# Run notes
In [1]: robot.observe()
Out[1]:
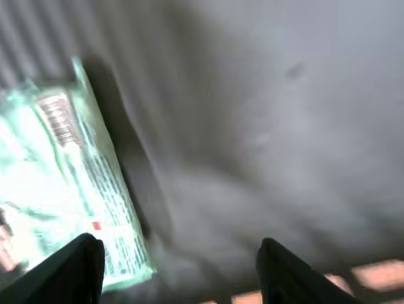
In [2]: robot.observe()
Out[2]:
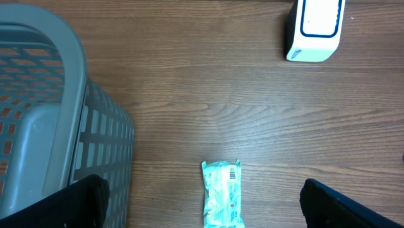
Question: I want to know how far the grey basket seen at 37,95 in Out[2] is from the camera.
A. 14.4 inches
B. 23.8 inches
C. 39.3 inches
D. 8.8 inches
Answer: A

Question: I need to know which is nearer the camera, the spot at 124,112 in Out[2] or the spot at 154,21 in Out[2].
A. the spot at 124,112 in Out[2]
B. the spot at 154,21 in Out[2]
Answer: A

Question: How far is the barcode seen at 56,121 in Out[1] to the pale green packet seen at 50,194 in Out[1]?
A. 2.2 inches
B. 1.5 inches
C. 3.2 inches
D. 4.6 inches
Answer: B

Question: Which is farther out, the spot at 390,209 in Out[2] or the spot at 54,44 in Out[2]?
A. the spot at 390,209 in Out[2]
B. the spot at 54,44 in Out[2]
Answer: A

